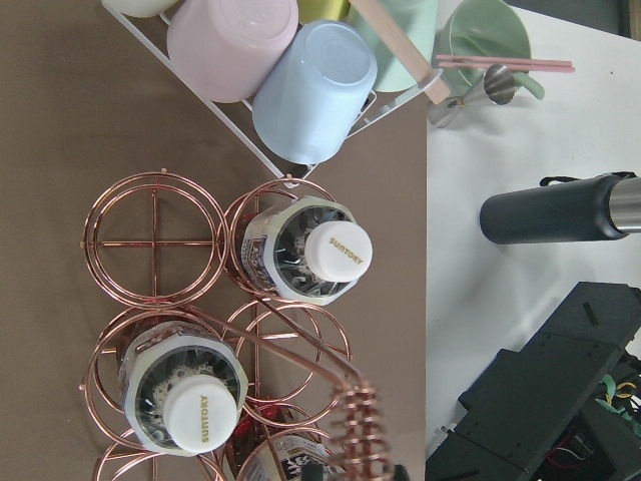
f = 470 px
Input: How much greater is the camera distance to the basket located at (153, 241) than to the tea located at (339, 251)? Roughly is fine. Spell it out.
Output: one hundred sixty-eight millimetres
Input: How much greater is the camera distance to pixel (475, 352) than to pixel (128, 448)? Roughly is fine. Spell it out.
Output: two hundred fifty-five millimetres
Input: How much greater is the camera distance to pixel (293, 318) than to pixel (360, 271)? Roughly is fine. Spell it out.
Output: two hundred nine millimetres
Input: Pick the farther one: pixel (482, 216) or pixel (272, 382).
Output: pixel (482, 216)
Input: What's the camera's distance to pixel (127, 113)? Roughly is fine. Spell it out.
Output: three hundred ninety-seven millimetres
